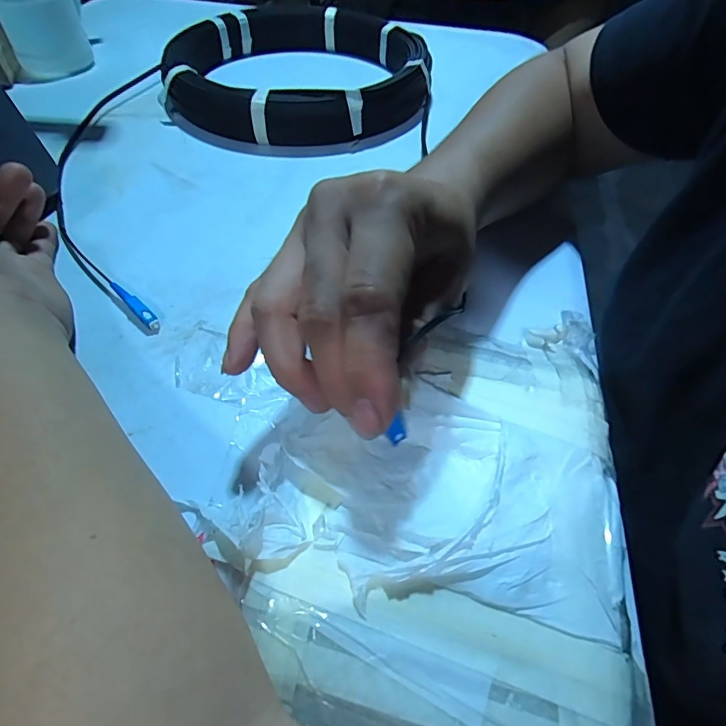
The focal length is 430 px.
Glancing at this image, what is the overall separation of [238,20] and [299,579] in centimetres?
62.3

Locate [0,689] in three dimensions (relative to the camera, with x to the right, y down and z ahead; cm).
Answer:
(-8.4, 7.6, 9.8)

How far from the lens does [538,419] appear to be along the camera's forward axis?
8.15 inches

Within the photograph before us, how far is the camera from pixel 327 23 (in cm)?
55.3

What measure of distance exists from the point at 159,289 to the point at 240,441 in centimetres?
13.7

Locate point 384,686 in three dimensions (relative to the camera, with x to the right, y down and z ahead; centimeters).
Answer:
(0.7, 10.7, 14.7)

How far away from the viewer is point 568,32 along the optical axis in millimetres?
1550

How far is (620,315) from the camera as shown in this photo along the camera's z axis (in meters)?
0.241

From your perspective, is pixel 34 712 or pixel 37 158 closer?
pixel 34 712

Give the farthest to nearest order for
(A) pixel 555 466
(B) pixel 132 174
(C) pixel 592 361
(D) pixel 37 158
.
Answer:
(B) pixel 132 174 > (D) pixel 37 158 > (C) pixel 592 361 > (A) pixel 555 466

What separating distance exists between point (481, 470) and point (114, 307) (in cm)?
24.9

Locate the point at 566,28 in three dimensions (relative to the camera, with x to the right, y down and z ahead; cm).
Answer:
(72.2, -119.0, 153.4)

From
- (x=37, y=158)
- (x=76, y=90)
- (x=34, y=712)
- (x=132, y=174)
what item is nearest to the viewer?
(x=34, y=712)

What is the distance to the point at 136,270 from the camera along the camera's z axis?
303 millimetres

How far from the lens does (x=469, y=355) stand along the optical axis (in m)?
0.236

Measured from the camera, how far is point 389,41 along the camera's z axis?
0.528 m

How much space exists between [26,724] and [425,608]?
0.116 meters

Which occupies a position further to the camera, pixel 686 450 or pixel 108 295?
pixel 108 295

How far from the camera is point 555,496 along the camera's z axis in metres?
0.184

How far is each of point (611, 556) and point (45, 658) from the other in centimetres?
18.7

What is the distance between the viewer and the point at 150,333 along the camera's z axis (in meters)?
0.271

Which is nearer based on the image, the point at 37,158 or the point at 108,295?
the point at 108,295
